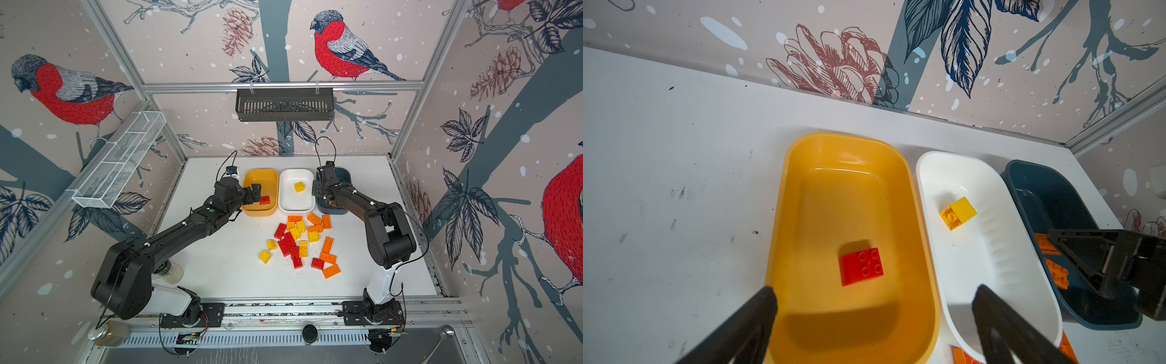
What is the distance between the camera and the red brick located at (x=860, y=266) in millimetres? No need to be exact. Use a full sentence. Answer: Measured from the camera, the red brick located at (x=860, y=266) is 242 millimeters away.
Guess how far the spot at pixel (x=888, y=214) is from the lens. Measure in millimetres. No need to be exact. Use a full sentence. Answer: The spot at pixel (x=888, y=214) sits 307 millimeters from the camera.
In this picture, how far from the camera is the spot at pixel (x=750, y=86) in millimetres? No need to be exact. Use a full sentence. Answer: From the lens, the spot at pixel (x=750, y=86) is about 360 millimeters away.
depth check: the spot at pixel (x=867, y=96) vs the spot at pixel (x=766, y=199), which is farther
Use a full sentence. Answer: For the spot at pixel (x=867, y=96) versus the spot at pixel (x=766, y=199), the deeper object is the spot at pixel (x=867, y=96).
